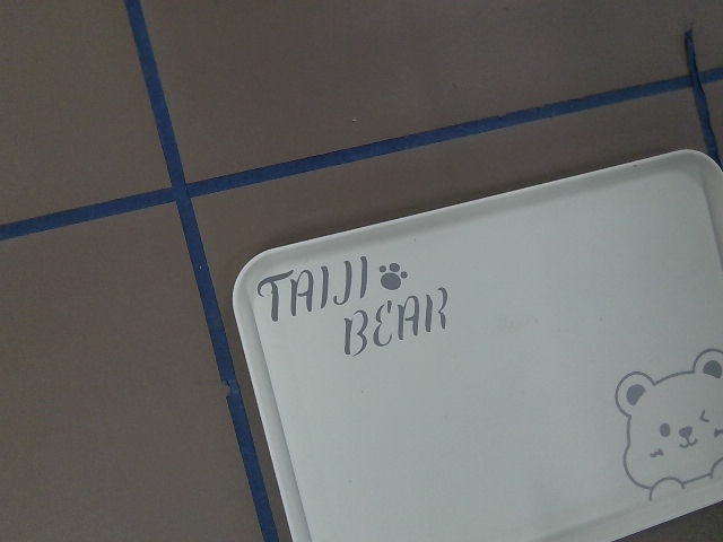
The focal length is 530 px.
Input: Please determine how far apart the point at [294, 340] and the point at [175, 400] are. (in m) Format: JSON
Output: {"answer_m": 0.088}
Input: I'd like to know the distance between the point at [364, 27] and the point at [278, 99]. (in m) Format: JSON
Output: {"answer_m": 0.081}
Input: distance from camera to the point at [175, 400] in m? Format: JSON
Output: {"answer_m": 0.352}
